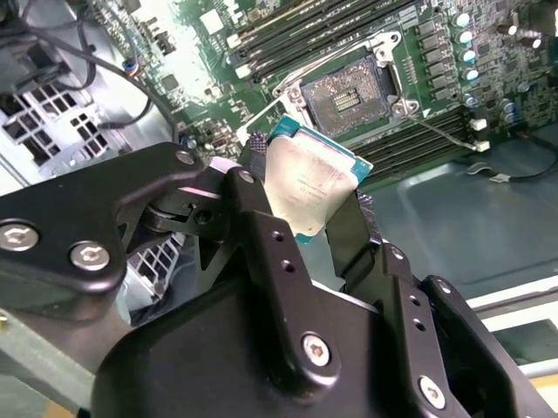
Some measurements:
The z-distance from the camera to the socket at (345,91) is 27.2 centimetres.
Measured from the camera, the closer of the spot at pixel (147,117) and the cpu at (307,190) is the cpu at (307,190).
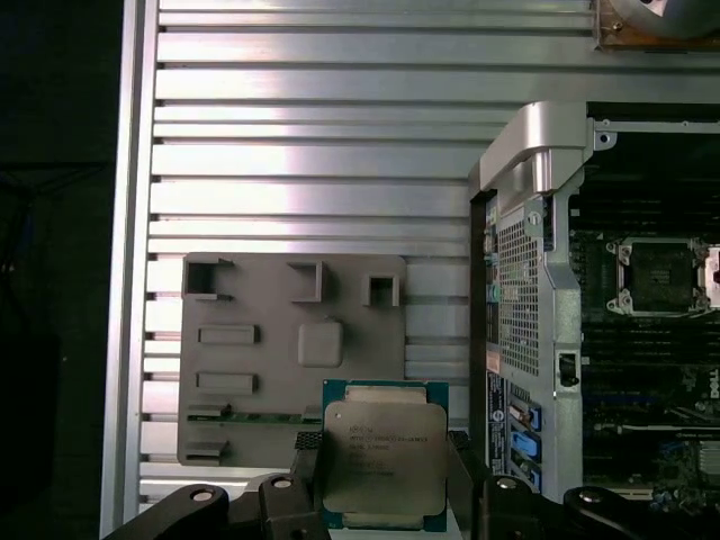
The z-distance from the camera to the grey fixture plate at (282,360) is 43.3 centimetres.
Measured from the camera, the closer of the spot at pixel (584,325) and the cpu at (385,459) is the cpu at (385,459).
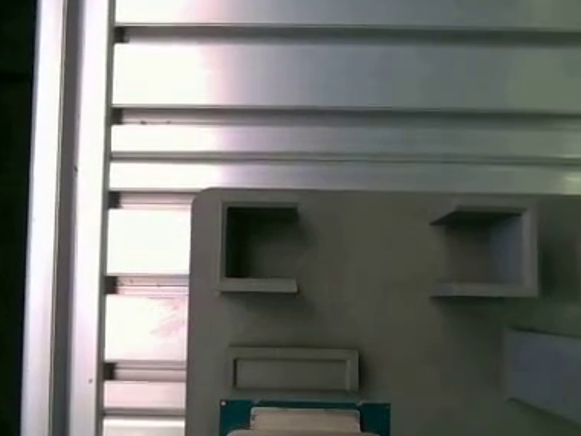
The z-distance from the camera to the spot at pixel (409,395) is 26.7 centimetres.
